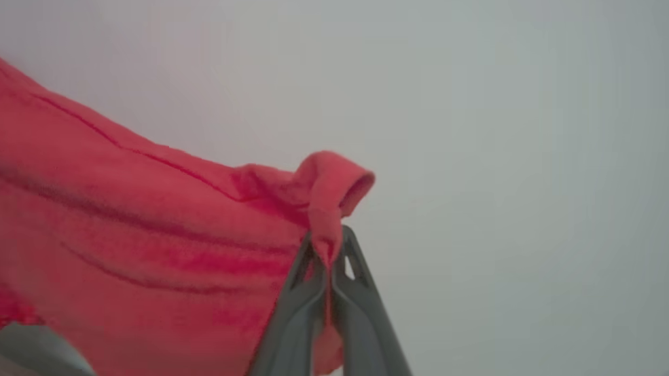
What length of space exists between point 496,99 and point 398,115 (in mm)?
62

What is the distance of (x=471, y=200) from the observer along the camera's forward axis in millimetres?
248

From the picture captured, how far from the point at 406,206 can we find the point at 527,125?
3.79 inches

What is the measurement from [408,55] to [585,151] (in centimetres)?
13.4

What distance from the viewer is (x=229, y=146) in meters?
0.253

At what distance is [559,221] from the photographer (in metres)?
0.246

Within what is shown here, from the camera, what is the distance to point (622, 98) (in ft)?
0.685

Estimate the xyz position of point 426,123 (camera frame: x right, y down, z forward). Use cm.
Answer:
(6.1, -4.3, 22.7)

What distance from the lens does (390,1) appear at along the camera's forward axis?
199 millimetres

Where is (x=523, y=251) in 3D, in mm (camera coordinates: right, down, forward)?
(144, 49, 263)

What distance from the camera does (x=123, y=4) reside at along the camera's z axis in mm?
211

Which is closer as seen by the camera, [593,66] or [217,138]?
[593,66]

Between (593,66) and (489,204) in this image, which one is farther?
(489,204)

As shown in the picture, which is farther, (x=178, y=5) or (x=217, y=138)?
(x=217, y=138)

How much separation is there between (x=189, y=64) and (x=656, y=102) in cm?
30.3

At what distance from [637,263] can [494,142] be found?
0.501 ft

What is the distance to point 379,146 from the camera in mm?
236

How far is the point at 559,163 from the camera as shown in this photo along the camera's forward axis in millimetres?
229

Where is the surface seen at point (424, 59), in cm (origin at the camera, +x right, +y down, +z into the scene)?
(5.6, -8.1, 21.0)

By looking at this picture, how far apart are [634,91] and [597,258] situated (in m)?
0.123

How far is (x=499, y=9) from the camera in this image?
196 mm
